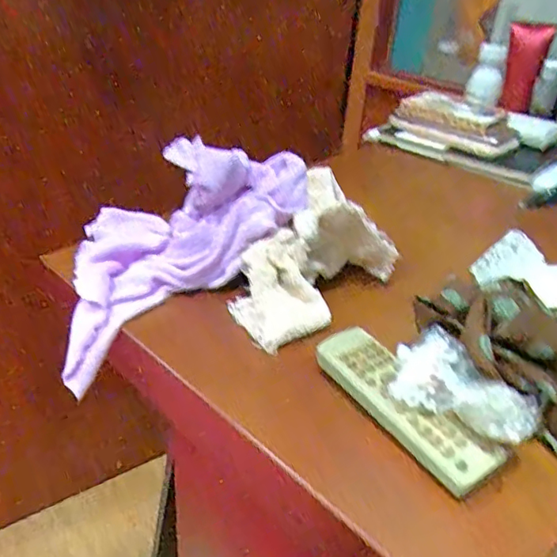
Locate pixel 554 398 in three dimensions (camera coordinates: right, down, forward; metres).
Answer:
(0.153, 0.066, 0.305)

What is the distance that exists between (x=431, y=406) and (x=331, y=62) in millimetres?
831

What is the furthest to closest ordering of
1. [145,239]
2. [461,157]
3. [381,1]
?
1. [381,1]
2. [461,157]
3. [145,239]

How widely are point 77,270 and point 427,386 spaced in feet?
0.900

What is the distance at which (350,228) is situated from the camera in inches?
15.78

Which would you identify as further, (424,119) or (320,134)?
(320,134)

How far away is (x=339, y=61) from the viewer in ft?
3.290

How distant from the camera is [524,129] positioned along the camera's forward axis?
717mm

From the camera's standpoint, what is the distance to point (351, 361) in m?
0.342

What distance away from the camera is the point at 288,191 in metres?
0.435

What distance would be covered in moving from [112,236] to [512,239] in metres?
0.358

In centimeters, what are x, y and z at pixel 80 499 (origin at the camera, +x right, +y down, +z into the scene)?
(-40.5, 45.2, 112.7)

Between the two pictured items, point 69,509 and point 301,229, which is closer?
point 301,229

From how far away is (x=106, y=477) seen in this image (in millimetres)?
1161

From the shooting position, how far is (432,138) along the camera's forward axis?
70.3 cm

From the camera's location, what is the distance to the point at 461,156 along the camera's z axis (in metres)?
0.698

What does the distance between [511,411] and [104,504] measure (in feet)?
3.288

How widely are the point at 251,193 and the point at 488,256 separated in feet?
0.719

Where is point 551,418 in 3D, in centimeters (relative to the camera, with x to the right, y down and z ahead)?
(15.7, 8.0, 31.7)

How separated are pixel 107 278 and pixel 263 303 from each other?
0.430 ft

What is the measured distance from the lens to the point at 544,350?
30.8 centimetres

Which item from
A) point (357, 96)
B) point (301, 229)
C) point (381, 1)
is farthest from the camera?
point (357, 96)

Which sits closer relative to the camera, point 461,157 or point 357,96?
point 461,157
